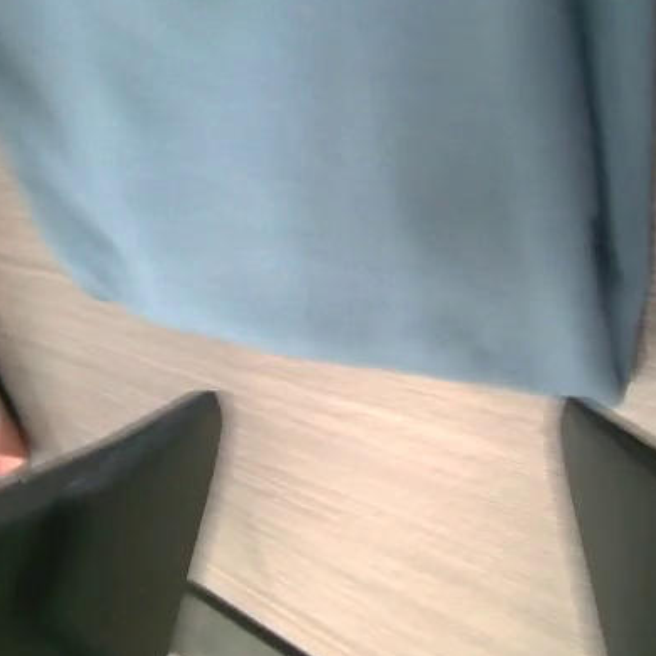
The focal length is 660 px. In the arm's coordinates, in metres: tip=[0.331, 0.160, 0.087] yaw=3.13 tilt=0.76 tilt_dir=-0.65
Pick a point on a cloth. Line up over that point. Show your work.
Cloth: at (355, 143)
Going straight down, the gripper lands at: (522, 311)
Offset right in the image ~ -0.056 m
Offset up in the image ~ 0.043 m
Image right, in the arm's axes = (cos(yaw), sin(yaw)) = (cos(3.13), sin(3.13)) = (-1.000, 0.012)
Image up, in the arm's axes = (-sin(yaw), cos(yaw)) = (-0.012, -1.000)
Move = offset right * image right + offset up * image up = -0.056 * (-1.000, 0.012) + 0.043 * (-0.012, -1.000) = (0.055, -0.044) m
Target = tip + move = (0.331, 0.160) + (0.055, -0.044) = (0.386, 0.116) m
Length of the move = sqrt(0.055**2 + (-0.044)**2) = 0.070 m
Already lined up (within 0.02 m)? 0.070 >= 0.02, so no
